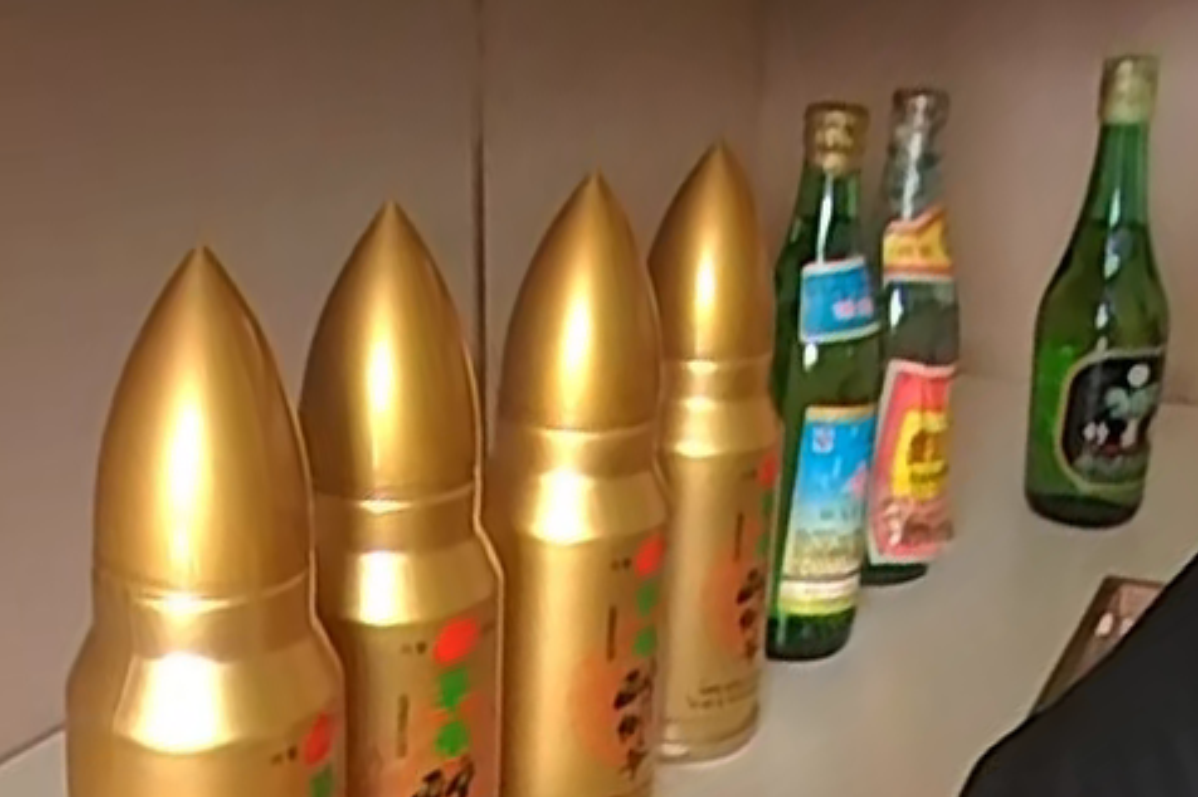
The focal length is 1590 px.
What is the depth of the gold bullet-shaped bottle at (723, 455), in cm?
63.8
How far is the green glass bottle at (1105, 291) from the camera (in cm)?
92.6
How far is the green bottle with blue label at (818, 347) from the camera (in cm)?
73.0
